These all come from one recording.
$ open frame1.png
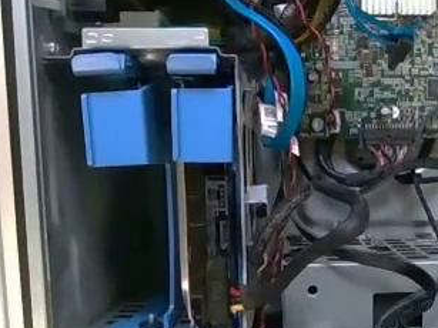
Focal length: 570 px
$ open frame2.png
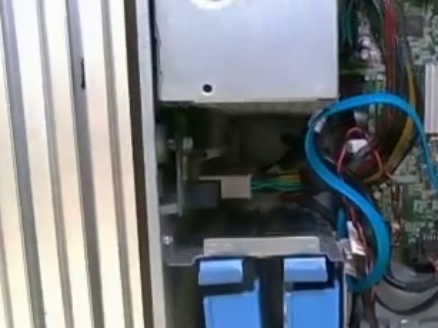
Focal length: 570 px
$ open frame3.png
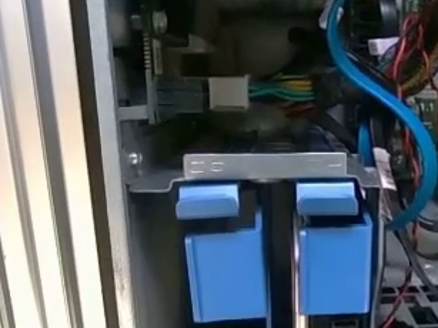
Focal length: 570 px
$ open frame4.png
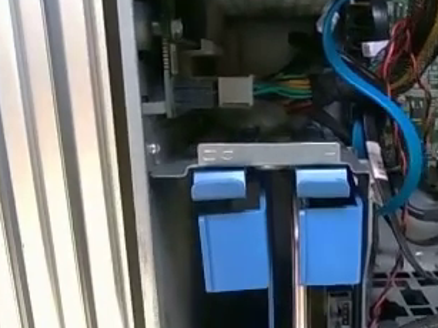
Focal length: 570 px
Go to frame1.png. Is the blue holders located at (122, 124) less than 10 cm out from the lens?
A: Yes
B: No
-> B
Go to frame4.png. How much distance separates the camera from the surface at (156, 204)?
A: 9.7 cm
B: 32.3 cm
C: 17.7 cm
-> C
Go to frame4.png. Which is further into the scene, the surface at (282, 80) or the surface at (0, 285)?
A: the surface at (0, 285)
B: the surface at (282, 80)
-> A
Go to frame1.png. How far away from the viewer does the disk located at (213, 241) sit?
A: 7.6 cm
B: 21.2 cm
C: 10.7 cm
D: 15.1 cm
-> B
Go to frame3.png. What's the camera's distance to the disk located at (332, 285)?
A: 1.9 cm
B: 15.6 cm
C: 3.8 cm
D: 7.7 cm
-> B
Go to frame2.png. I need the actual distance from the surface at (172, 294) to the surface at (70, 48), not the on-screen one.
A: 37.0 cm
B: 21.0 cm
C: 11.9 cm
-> B
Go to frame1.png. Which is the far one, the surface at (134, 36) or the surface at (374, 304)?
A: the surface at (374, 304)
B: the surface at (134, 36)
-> A
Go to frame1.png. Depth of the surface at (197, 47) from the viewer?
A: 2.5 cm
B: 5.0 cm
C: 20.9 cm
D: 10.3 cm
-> C
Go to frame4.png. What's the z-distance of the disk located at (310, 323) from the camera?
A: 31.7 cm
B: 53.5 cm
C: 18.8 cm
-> C
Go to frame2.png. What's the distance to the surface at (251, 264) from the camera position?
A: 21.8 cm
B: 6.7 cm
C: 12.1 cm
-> A
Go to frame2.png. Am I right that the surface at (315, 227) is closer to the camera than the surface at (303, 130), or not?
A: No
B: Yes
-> B
